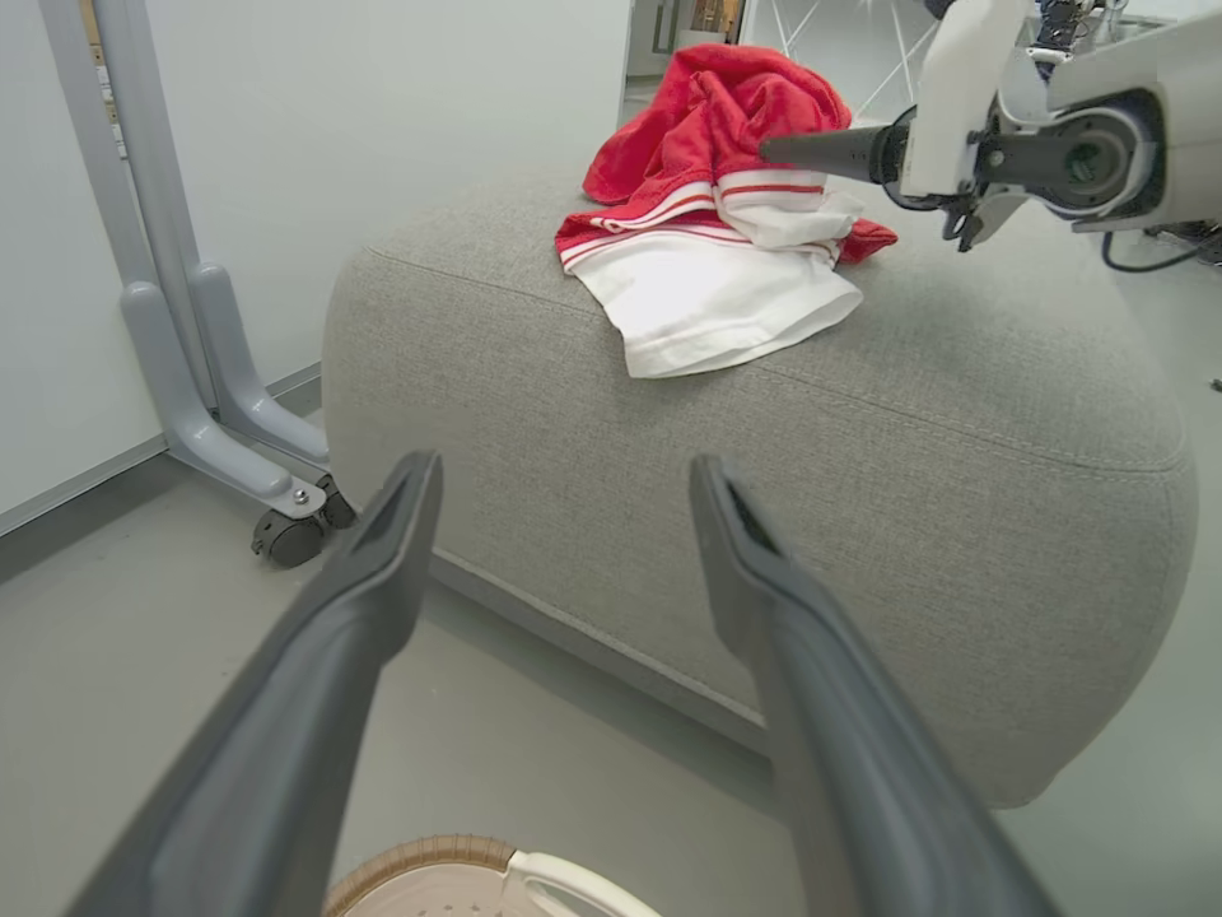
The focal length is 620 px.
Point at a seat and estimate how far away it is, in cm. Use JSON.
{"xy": [876, 420], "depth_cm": 30.2}
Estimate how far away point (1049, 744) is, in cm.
31.5
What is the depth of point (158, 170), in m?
0.554
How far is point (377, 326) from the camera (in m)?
0.427
